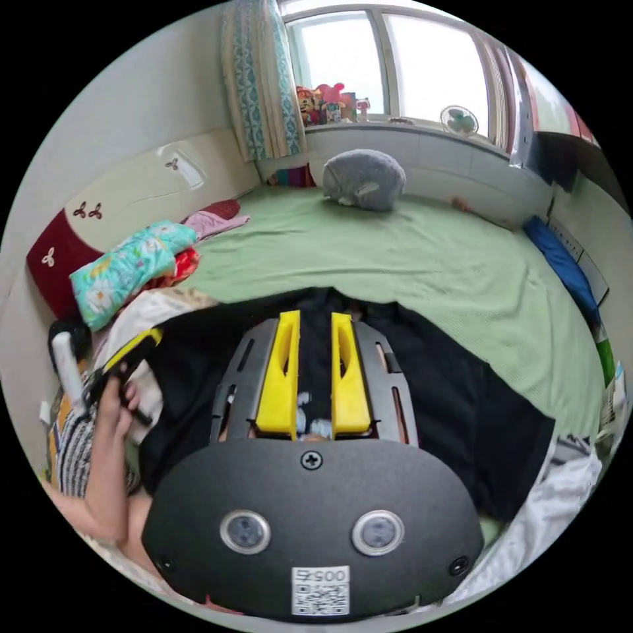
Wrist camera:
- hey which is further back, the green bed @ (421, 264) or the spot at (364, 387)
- the green bed @ (421, 264)
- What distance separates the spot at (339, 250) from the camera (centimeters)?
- roughly 48.7 cm
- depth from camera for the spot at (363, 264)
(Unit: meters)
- roughly 0.437 m
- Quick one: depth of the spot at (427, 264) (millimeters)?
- roughly 421 mm
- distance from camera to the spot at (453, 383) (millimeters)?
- roughly 221 mm
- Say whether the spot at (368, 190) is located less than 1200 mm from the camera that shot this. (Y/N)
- Y
